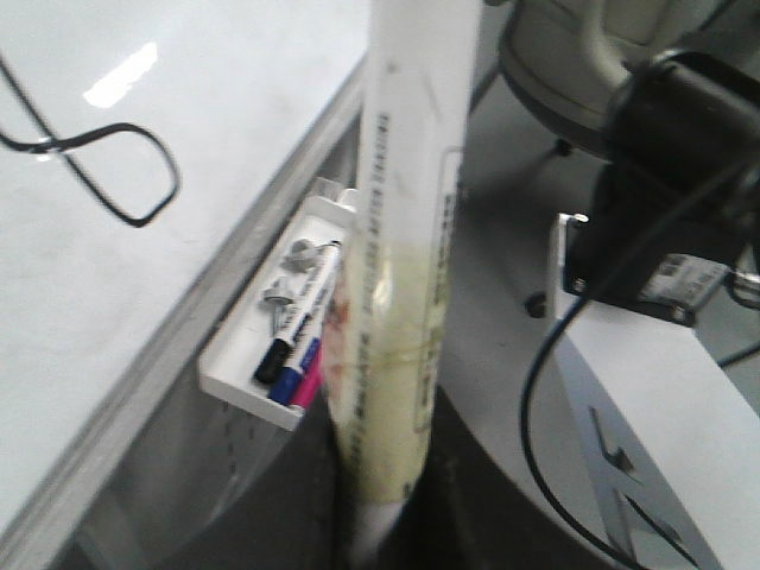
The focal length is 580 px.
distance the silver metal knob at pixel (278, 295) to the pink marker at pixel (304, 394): 0.083 m
